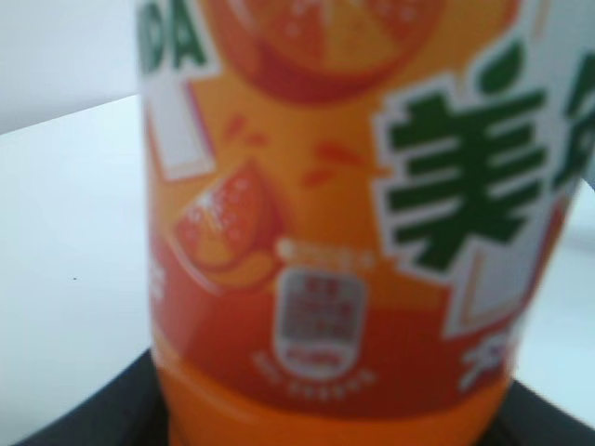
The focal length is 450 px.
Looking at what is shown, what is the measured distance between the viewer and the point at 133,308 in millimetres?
271

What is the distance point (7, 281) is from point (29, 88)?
32.2 centimetres

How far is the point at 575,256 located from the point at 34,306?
0.347m

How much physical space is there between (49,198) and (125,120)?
17.6 centimetres

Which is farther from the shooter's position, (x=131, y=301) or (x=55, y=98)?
(x=55, y=98)

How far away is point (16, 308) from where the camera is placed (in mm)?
253

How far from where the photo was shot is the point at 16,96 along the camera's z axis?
50.0 cm

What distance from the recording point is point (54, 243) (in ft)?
0.999

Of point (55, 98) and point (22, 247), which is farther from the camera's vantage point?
point (55, 98)

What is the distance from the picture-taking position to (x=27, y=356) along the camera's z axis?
0.232 metres

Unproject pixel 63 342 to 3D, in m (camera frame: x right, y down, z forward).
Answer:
(-0.125, 0.070, 0.242)

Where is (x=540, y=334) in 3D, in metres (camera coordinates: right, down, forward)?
(0.130, 0.067, 0.249)

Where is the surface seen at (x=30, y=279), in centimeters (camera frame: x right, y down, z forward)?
(-16.1, 4.1, 27.4)

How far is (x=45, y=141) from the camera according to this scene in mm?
422

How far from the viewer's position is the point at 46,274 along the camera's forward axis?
0.279 m

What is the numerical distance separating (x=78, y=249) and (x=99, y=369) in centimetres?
10.1

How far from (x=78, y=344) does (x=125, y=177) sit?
7.35 inches

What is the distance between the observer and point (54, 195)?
35.1cm

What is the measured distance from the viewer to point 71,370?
0.230 m

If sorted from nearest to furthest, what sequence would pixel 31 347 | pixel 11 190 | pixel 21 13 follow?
1. pixel 31 347
2. pixel 11 190
3. pixel 21 13

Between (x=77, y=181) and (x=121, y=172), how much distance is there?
38mm

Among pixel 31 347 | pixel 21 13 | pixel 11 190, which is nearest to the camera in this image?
pixel 31 347

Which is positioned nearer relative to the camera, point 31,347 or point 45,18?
point 31,347
